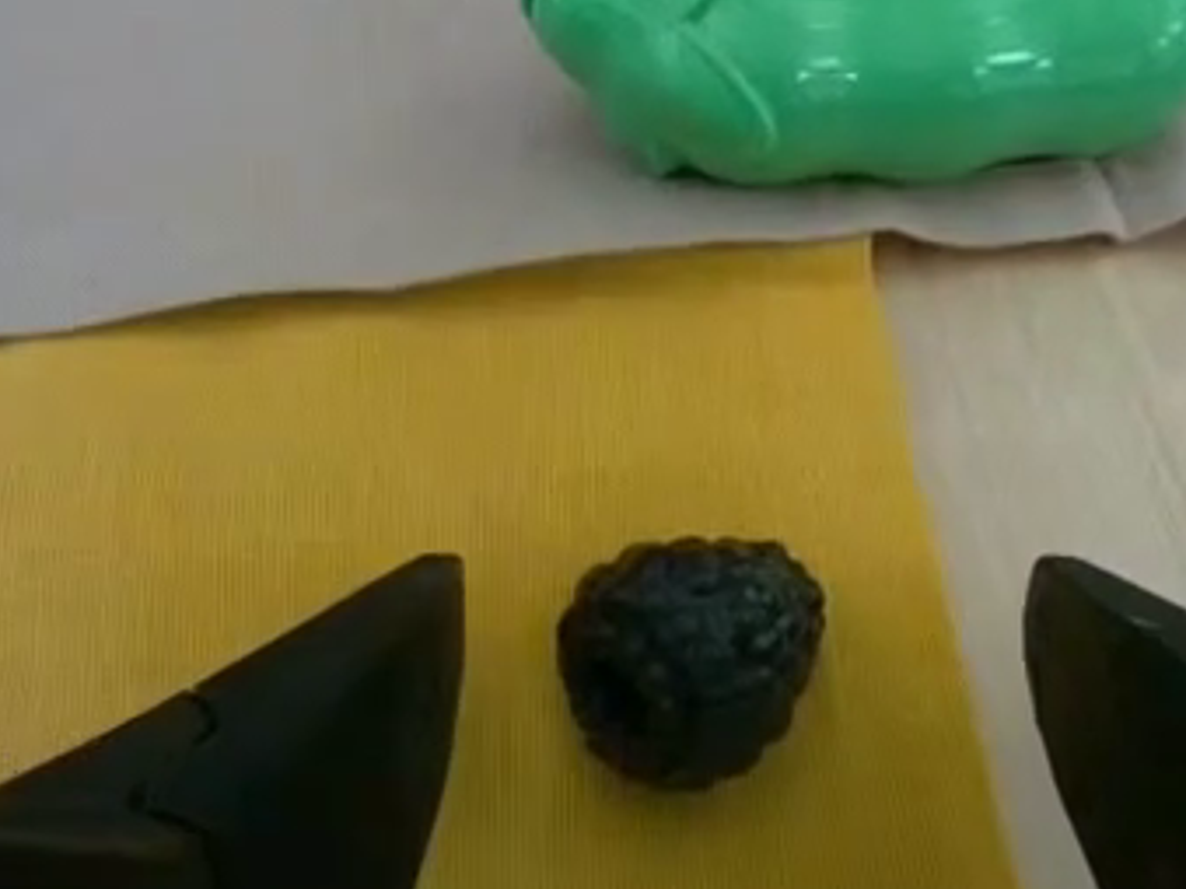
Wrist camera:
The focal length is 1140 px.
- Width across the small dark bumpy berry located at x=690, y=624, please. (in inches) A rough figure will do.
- 1 inch
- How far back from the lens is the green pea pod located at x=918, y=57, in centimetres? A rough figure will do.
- 13 centimetres
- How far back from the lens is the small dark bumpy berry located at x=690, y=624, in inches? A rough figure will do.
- 4 inches
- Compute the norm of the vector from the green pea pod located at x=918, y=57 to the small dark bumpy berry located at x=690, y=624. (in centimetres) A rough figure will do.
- 7 centimetres
